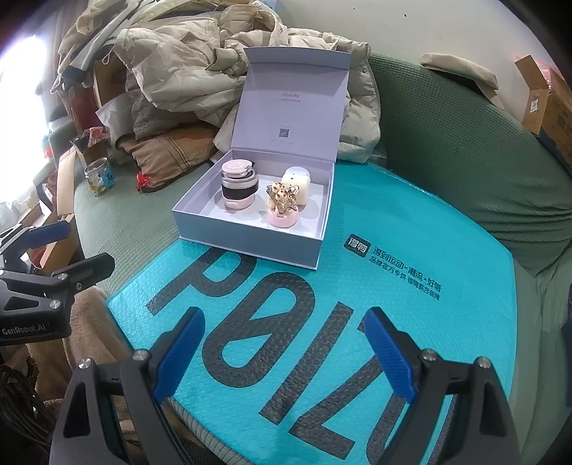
What's the distance to the teal mailer at [321, 303] from the camera position? Report lengths in cm. Roughly is fine.
27

What's the camera depth reading for point [167, 285]? Report lengths in cm. Roughly is fine.
27

Depth check: is point [328, 313] in front of the figurine at [282, 200] from the camera's point of view?
Yes.

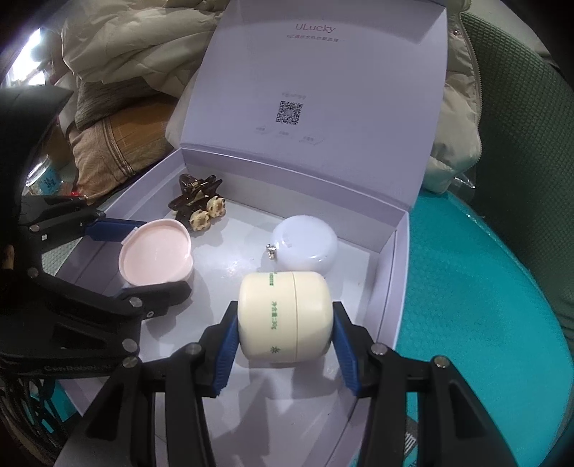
What's the distance to the QR code at [289, 112] from the camera position? Report lengths in cm. Roughly is fine.
15

What's the camera depth reading for point [251, 183]? Report lengths in cm. Roughly is fine.
19

Depth check: is the box lid at [316, 90] in front of point [452, 124] from the camera's point of view?
Yes.

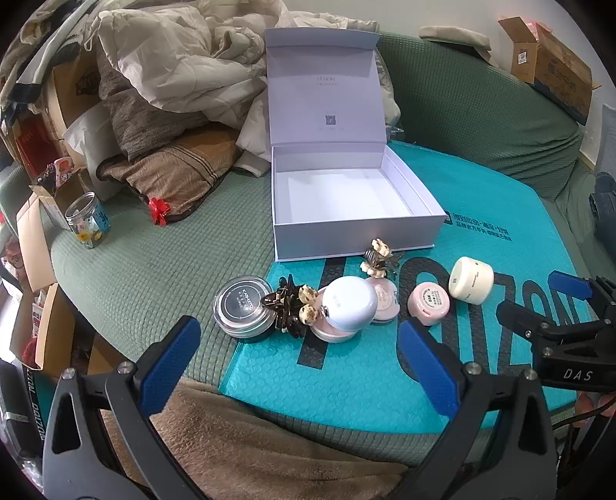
What's the distance to the teal bubble mailer at [481, 246] from the camera position? Report lengths in cm. Roughly is fine.
30

What's the camera depth reading for the dark-lidded jar at [243, 307]? Report lengths in cm. Roughly is fine.
22

Depth check: is the pink round pot at [429, 302] in front of the tan blanket at [230, 442] from the camera's point of view?
No.

